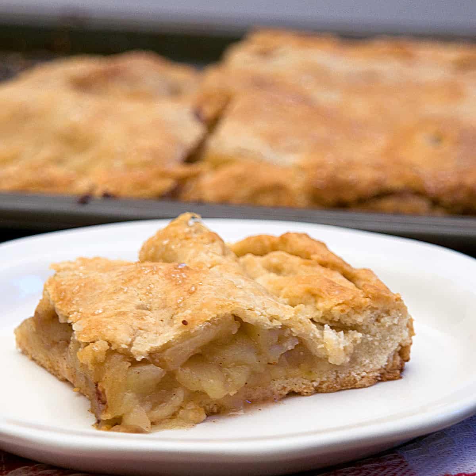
Tip to tip, the slice of apple slab pie at pixel 212,328 measures about 0.12 meters.
The z-distance from the camera to the slice of apple slab pie at pixel 212,328 is 0.33 meters.
